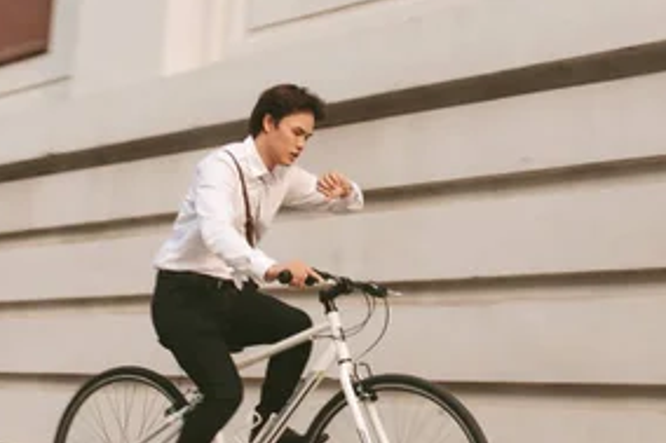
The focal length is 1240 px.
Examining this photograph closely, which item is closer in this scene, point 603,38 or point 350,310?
point 603,38

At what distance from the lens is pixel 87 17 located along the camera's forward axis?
25.1 ft

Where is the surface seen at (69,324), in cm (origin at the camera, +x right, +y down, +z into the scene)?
(-153, 60, 728)

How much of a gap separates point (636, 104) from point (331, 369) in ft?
5.09

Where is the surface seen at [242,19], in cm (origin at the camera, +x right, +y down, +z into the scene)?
(-52, -115, 706)

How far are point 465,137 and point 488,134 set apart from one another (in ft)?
0.44

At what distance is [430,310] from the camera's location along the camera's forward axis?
17.5ft

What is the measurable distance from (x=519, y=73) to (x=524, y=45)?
0.12 meters

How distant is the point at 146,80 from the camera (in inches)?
276

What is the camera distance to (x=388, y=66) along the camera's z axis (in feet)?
18.4

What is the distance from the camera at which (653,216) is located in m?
4.64

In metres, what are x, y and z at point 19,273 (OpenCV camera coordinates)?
(-1.94, 0.32, 7.74)

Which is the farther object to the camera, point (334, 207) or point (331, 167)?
point (331, 167)

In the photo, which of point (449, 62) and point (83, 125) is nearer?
point (449, 62)

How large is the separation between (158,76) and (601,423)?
345 cm

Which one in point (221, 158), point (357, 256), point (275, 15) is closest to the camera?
point (221, 158)

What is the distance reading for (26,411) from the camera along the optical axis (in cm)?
748

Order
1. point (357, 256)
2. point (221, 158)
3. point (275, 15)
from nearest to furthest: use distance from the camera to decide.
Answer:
point (221, 158) < point (357, 256) < point (275, 15)

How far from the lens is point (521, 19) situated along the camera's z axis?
16.7 ft

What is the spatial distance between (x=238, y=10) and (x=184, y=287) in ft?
9.20

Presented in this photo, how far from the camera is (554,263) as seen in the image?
4.90m

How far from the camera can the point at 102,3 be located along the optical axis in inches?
298

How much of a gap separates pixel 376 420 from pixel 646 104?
1620 mm
